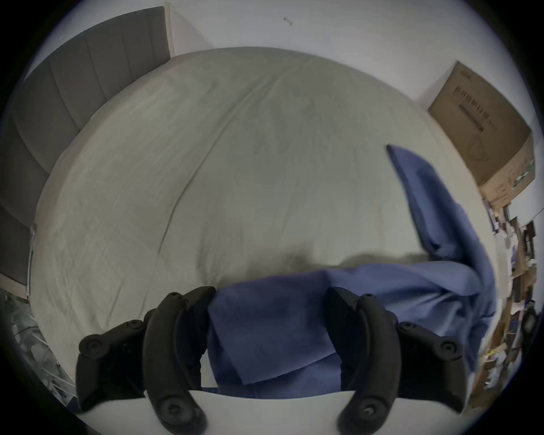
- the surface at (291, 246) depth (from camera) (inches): 4.2
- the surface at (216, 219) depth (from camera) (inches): 4.3
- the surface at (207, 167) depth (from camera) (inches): 5.0
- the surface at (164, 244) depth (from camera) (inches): 3.9
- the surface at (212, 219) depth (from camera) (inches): 4.3
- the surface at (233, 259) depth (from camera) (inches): 3.9
